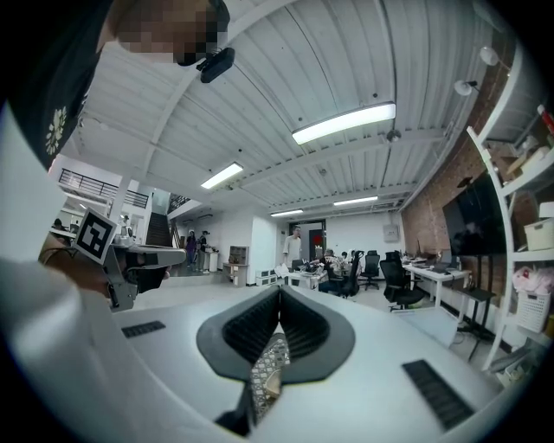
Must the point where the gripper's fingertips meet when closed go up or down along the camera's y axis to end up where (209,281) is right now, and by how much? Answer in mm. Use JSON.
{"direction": "down", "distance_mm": 1848}

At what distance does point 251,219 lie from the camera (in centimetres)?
434.9

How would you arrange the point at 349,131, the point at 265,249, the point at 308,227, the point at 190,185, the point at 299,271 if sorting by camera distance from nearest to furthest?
the point at 349,131 < the point at 299,271 < the point at 190,185 < the point at 265,249 < the point at 308,227

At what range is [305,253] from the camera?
5.539 metres

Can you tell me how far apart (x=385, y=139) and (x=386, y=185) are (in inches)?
79.61

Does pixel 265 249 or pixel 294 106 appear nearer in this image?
pixel 294 106

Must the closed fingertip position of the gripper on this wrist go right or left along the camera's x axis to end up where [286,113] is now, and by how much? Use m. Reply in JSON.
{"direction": "right", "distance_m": 0.082}

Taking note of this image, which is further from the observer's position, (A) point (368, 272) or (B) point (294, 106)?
(A) point (368, 272)

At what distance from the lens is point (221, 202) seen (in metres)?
4.489

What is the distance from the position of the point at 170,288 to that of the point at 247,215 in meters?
3.234

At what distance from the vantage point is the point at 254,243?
422.9 centimetres

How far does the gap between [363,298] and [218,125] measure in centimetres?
443.1

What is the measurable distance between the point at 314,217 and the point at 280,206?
151.8cm

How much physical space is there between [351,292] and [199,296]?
3245 millimetres

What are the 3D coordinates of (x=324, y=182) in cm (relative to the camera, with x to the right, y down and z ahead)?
(110.7, -101.6, 313.5)

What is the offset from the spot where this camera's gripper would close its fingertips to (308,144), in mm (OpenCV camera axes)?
(476, -1355, 1853)

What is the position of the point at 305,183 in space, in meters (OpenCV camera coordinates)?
(0.664, -0.996, 3.276)

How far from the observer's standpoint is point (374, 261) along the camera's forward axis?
3.427 metres

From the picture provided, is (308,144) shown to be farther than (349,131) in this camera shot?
Yes

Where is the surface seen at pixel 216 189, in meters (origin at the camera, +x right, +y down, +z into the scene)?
(-1.893, -0.966, 3.613)

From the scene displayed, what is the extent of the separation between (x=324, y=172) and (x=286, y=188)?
1.165 meters

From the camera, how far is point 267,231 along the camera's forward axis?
4851mm

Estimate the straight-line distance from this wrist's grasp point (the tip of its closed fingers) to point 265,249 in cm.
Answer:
467.2

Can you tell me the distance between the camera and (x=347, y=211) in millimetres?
4531

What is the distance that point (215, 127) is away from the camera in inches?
62.51

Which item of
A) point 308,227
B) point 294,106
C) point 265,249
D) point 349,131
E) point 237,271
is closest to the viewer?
point 294,106

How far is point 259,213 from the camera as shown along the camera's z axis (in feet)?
15.175
